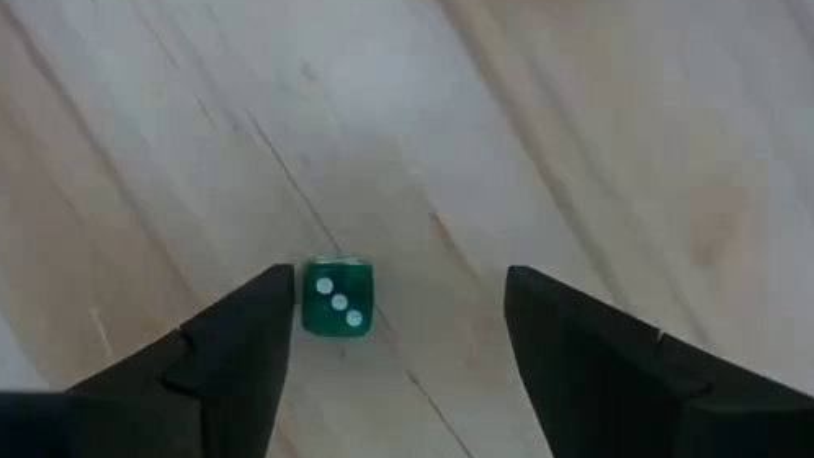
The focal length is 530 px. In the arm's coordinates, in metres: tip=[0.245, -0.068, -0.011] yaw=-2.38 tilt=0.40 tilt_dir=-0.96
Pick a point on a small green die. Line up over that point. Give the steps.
Small green die: pixel (339, 300)
Spot straight below the gripper: (396, 281)
Gap right in the image ≈ -0.013 m
Gap up in the image ≈ -0.003 m
Image right, in the arm's axes = (cos(yaw), sin(yaw)) = (cos(-2.38), sin(-2.38)) = (-0.724, -0.690)
Image up, in the arm's axes = (-sin(yaw), cos(yaw)) = (0.690, -0.724)
Move = gap right × image right + gap up × image up = -0.013 × (-0.724, -0.690) + (-0.003) × (0.690, -0.724) = (0.007, 0.011) m
Target = tip + move = (0.245, -0.068) + (0.007, 0.011) = (0.252, -0.057) m
Distance to move = √(0.007² + 0.011²) = 0.013 m
Lined up before the move (within 0.02 m)? 0.013 < 0.02, so yes
